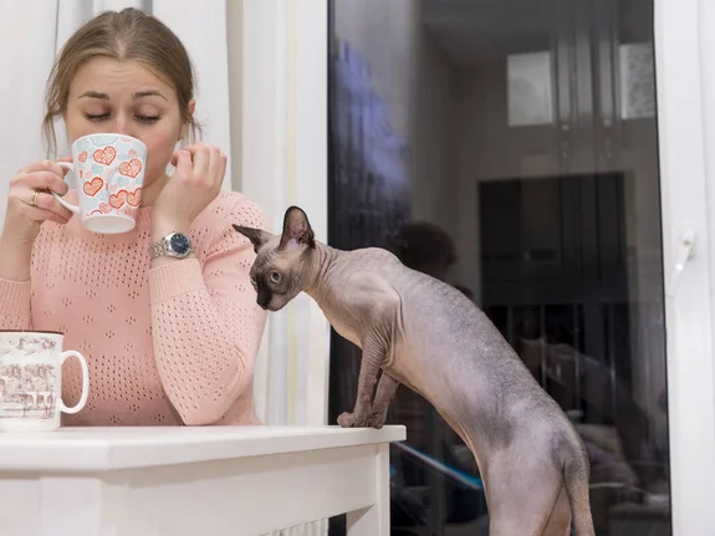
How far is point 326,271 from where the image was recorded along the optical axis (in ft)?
2.72

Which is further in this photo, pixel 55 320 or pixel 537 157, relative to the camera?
pixel 537 157

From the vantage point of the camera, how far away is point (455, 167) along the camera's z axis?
1.54 meters

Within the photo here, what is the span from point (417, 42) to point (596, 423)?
29.7 inches

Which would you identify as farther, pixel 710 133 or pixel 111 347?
pixel 710 133

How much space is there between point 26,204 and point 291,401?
68 centimetres

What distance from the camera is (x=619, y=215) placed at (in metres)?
1.44

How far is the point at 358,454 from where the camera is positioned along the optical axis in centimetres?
83

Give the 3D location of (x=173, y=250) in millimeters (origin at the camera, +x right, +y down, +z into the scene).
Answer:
(-198, -19, 917)

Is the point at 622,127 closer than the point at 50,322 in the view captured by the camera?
No

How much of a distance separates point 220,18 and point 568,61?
605mm

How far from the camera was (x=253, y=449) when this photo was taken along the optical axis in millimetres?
598

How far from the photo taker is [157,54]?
103 cm

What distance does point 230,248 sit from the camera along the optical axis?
3.36 feet

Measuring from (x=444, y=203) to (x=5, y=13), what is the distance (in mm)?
802

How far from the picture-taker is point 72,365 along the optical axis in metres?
0.99

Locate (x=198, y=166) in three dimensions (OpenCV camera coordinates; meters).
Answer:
(-0.18, -0.12, 0.96)

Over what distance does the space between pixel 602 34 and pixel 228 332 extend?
0.93 metres

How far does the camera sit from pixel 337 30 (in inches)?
64.0

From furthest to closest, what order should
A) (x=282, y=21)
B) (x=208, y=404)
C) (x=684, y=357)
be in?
1. (x=282, y=21)
2. (x=684, y=357)
3. (x=208, y=404)

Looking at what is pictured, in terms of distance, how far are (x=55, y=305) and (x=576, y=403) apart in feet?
2.82

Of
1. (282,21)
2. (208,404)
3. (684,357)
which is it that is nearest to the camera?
(208,404)

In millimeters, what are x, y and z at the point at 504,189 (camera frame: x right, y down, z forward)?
(259, -138, 1508)
